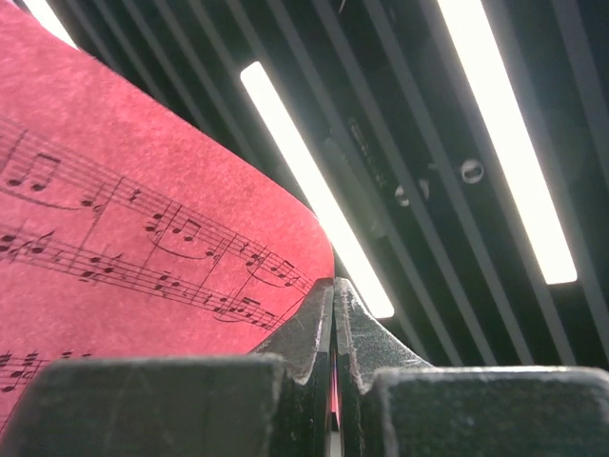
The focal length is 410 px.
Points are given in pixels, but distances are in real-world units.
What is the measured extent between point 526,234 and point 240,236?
1.21 meters

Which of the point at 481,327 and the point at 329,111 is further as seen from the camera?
the point at 481,327

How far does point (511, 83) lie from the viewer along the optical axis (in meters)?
0.98

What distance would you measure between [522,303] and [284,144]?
0.98 metres

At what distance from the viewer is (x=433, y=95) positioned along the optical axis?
1156mm

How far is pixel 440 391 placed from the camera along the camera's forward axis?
0.03 metres

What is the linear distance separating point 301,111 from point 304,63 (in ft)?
0.59

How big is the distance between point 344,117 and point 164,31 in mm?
760

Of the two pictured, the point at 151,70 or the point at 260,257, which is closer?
the point at 260,257

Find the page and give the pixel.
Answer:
(98,239)

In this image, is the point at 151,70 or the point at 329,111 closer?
the point at 329,111

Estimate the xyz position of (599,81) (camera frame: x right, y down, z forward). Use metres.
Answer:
(0.684, -0.341, 0.900)

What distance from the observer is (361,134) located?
1368 mm

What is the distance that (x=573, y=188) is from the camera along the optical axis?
1.06 meters

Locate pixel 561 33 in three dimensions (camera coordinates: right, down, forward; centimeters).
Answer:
(57.7, -43.7, 88.0)

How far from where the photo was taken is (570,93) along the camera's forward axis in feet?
3.15

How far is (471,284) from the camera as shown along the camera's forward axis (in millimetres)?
1406

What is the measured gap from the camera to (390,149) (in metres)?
1.28
